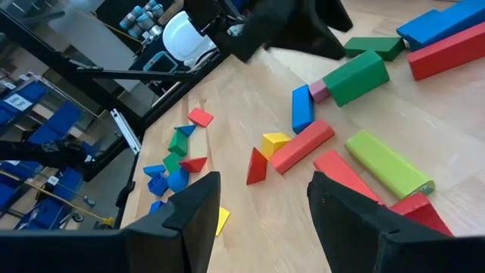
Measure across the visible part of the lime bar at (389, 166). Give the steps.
True size ~ 2.6 cm
Opposite edges: (379, 180), (398, 154)
Size in pixels = sqrt((398 - 379)**2 + (180 - 154)**2) = 32 px
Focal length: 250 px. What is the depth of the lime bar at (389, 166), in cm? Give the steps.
Depth = focal length * true size / size in pixels = 250 * 2.6 / 32 = 20.3 cm
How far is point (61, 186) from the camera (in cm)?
289.8
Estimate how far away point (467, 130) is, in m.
0.188
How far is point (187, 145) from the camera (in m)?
0.499
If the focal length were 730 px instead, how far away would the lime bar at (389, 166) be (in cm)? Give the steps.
Depth = focal length * true size / size in pixels = 730 * 2.6 / 32 = 59.3 cm
